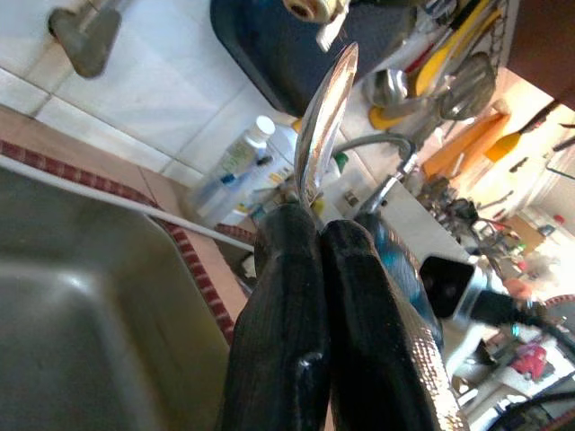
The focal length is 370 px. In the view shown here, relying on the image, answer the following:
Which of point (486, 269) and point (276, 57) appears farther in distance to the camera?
point (276, 57)

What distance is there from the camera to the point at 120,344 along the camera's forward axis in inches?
18.34

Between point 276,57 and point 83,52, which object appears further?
point 276,57

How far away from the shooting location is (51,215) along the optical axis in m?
0.39

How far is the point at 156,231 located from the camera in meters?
0.48

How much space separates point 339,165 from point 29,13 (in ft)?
1.95

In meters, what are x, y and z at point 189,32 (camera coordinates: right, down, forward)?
(-0.123, -0.225, 0.434)

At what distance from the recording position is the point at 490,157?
0.98 metres

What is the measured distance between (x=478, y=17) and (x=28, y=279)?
33.33 inches

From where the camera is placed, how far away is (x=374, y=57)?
1.870ft

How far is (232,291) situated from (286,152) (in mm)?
248

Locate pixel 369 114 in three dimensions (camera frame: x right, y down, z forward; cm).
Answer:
(17.7, -22.7, 79.1)

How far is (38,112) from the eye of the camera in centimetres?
40.0

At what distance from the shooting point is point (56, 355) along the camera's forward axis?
410 millimetres

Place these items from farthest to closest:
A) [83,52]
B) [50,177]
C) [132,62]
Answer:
[132,62]
[50,177]
[83,52]

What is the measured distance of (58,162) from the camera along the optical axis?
1.264ft

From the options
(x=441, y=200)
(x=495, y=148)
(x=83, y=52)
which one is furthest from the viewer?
(x=495, y=148)

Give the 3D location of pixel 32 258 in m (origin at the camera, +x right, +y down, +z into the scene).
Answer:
(-0.306, 0.049, 0.423)

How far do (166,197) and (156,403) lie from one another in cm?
28.1

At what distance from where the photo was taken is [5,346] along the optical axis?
0.37m

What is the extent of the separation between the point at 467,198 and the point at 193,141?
603mm

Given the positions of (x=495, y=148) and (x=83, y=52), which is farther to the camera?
(x=495, y=148)

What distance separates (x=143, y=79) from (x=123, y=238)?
0.20m
